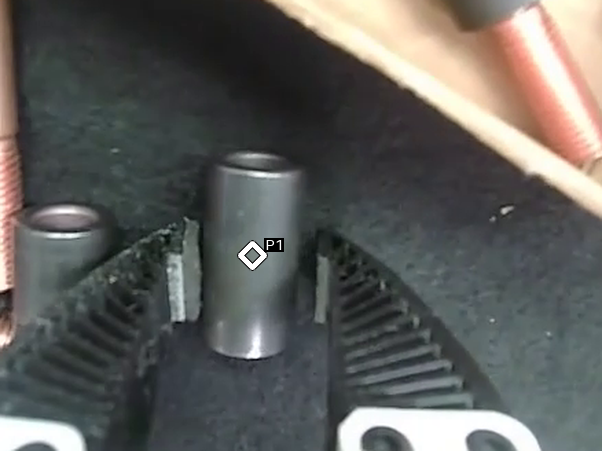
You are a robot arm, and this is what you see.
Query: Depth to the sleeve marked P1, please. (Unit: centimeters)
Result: 11.4 cm
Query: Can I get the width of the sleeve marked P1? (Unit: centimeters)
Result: 1.8 cm
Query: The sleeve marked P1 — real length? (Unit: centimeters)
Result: 3.8 cm
